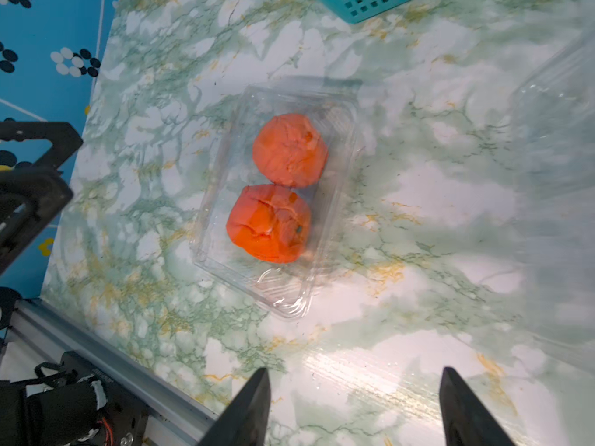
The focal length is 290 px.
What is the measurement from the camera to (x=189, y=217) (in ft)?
1.31

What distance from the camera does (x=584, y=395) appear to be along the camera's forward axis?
0.17 meters

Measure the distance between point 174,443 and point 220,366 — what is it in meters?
0.10

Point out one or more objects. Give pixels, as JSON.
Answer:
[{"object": "container", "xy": [228, 251]}]

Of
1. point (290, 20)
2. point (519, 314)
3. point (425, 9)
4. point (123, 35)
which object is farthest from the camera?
point (123, 35)

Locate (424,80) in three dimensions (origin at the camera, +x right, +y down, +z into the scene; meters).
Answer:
(0.119, -0.125, 0.256)

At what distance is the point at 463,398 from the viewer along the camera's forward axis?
72mm

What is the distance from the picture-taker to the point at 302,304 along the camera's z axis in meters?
0.29

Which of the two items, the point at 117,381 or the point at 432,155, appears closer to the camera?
the point at 432,155

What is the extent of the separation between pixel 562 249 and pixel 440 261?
84 mm

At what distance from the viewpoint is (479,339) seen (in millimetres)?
204

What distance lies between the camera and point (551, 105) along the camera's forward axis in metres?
0.20

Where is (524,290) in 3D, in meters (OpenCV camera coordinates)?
(0.167, 0.047, 0.192)

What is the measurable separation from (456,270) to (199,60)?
42.2 centimetres

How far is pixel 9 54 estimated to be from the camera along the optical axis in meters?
0.55

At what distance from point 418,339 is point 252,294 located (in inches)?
6.91

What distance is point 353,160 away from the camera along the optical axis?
283 mm

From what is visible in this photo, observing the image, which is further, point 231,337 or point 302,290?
point 231,337
